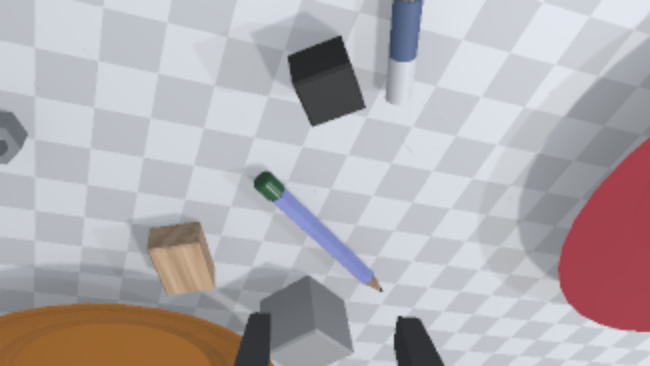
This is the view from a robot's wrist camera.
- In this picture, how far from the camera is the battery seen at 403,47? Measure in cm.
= 19.4
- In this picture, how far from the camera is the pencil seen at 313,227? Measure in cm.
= 25.8
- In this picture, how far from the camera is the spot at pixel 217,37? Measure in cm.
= 19.1
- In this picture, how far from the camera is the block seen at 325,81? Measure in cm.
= 18.6
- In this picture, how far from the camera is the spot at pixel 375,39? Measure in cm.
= 20.1
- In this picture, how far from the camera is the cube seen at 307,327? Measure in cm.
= 27.9
